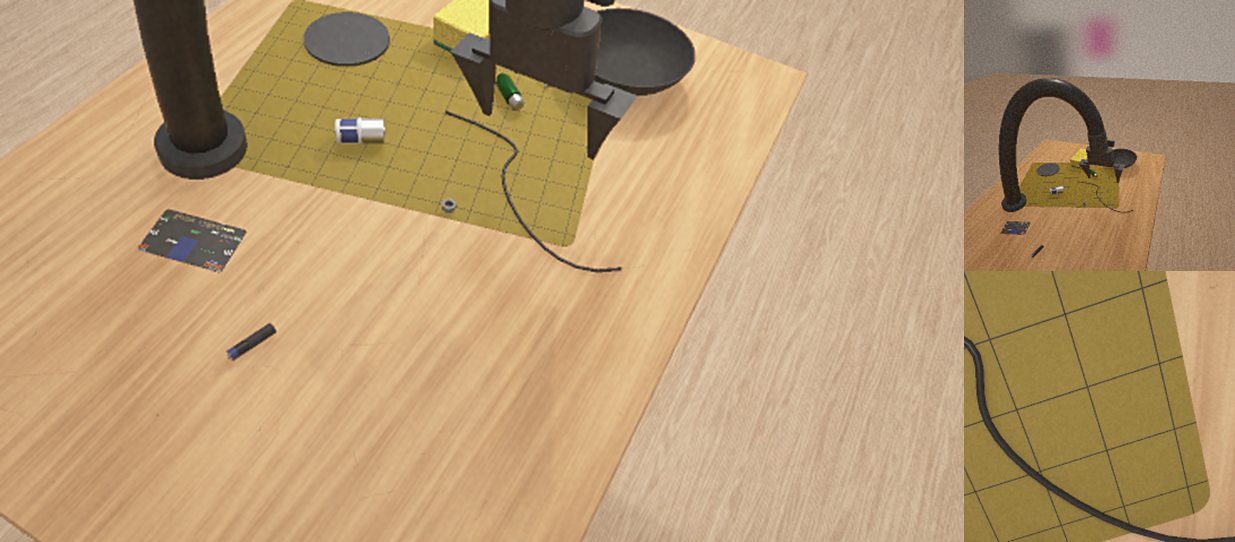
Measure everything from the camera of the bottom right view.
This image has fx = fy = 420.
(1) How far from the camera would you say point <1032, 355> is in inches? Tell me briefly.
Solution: Maybe 7.0 inches.
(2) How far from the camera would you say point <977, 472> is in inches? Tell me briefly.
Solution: Maybe 7.5 inches.
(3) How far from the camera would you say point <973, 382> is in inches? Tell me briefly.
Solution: Maybe 7.0 inches.
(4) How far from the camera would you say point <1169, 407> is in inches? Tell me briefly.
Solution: Maybe 7.7 inches.
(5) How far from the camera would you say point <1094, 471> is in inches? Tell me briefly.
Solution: Maybe 7.9 inches.
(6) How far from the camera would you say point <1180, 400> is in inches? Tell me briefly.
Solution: Maybe 7.7 inches.
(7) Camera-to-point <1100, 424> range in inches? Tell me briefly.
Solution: Around 7.6 inches.
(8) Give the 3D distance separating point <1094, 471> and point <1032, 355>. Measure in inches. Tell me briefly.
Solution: roughly 2.5 inches
